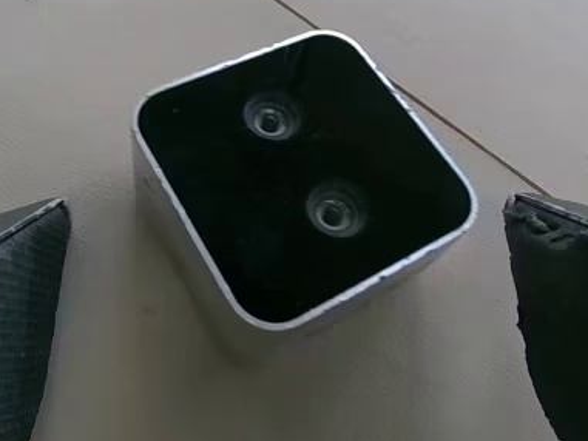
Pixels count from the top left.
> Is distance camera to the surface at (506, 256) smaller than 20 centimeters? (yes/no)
Yes.
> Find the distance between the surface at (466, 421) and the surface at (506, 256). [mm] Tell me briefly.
A string stretched from the surface at (466, 421) to the surface at (506, 256) would measure 32 millimeters.
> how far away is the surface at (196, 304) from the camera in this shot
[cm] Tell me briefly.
The z-distance from the camera to the surface at (196, 304) is 9.9 centimeters.
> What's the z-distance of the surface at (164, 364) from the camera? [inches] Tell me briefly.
From the lens, the surface at (164, 364) is about 3.8 inches away.
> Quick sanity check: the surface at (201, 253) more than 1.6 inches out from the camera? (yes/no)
Yes.
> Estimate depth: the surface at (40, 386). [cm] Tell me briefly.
The surface at (40, 386) has a depth from the camera of 8.7 centimeters.
